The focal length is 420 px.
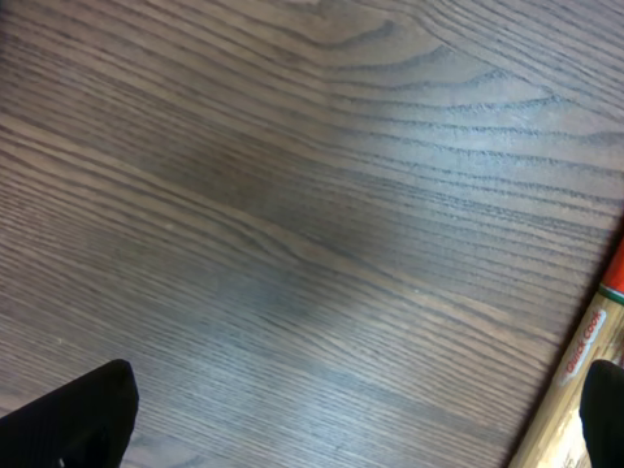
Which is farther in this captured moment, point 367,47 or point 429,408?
point 429,408

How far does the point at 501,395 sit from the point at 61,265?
27.4 cm

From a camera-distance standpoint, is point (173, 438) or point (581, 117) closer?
point (581, 117)

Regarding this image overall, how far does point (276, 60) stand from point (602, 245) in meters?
0.21

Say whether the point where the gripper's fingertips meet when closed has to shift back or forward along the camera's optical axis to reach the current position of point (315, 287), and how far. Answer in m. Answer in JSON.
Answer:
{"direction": "forward", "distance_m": 0.152}

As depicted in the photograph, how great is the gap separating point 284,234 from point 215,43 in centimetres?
10.6

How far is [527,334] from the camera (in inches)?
9.47

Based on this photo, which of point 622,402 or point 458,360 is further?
point 458,360

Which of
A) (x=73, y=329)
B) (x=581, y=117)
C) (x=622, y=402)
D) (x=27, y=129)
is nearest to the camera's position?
(x=622, y=402)

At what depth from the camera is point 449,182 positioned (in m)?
0.23

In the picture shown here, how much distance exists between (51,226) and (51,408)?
210 millimetres

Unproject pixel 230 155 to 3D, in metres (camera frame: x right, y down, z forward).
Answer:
(-0.043, -0.043, 0.235)

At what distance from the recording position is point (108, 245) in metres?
0.25

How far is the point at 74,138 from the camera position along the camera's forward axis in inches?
9.50

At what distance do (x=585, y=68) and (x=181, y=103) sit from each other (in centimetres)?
21.4

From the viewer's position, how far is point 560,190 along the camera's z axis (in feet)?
0.72

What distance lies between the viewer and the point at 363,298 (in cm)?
24.5

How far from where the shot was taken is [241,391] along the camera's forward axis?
26.6 cm

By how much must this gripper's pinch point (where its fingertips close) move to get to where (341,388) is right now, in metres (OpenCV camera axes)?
(0.010, 0.061, 0.165)

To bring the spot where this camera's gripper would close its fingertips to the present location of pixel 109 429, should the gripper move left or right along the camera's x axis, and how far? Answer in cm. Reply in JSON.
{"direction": "left", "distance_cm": 5.0}

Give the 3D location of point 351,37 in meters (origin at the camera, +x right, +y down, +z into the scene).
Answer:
(0.021, -0.101, 0.215)

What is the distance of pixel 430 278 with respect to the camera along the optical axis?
239 millimetres

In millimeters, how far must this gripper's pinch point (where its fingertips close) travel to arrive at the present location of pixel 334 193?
150

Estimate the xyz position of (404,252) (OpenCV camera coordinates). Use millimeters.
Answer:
(53, 11, 237)

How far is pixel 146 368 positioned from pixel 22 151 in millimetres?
142

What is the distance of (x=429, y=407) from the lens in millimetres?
257

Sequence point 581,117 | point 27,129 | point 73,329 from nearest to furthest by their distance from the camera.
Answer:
point 581,117 → point 27,129 → point 73,329
